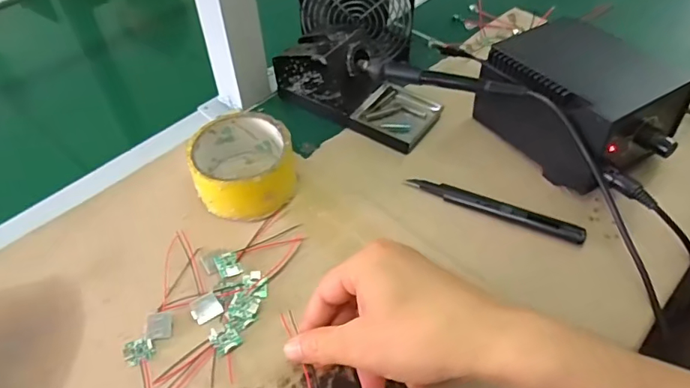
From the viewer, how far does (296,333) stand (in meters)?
0.330

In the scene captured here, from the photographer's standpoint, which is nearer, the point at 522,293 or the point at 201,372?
the point at 201,372

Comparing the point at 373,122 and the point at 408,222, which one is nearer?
the point at 408,222

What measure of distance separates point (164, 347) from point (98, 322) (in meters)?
0.057

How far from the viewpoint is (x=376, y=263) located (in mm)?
287

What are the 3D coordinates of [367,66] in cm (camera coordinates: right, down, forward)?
(2.1, -12.2, 47.4)

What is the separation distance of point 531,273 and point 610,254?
0.066 meters

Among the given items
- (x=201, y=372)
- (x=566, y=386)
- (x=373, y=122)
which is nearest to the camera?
(x=566, y=386)

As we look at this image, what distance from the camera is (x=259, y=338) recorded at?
0.352 metres

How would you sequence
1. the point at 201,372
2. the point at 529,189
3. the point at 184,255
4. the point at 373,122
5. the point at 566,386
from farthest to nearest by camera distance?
the point at 373,122
the point at 529,189
the point at 184,255
the point at 201,372
the point at 566,386

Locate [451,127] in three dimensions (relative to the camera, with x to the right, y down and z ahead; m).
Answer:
(0.104, -0.065, 0.491)

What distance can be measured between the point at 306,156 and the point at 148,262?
6.66 inches

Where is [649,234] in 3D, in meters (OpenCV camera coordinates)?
(0.239, 0.032, 0.393)

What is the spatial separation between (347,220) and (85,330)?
0.699 feet

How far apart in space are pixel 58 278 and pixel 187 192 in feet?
0.392

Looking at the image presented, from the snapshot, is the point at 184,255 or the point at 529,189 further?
the point at 529,189

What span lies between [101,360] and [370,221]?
22.3cm

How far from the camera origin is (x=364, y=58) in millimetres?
484

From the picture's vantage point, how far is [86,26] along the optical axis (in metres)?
0.815

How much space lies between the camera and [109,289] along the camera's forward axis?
381mm

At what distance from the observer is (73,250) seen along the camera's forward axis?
40.5 cm

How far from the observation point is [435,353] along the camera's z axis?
0.262 m

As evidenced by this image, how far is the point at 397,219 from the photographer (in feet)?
1.379
